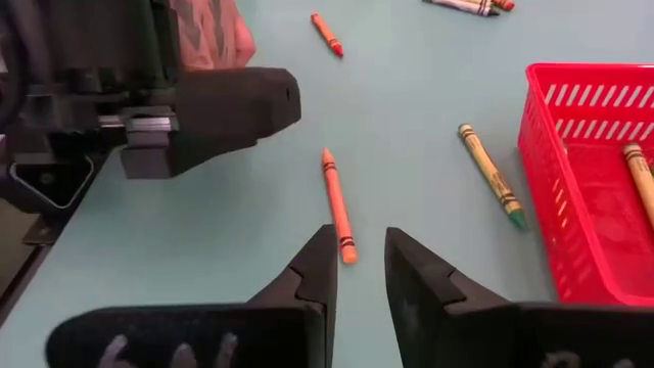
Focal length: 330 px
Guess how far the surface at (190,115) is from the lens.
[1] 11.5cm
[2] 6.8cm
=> [1]
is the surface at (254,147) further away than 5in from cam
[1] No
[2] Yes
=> [2]
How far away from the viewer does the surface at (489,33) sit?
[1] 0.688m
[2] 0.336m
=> [2]
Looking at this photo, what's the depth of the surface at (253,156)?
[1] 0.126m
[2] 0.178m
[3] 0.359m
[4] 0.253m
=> [4]
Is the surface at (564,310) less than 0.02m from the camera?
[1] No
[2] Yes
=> [1]
